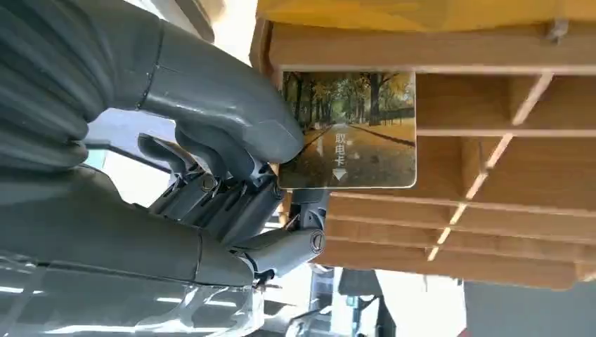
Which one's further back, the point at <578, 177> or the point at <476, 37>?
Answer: point at <578, 177>
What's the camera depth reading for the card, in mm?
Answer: 121
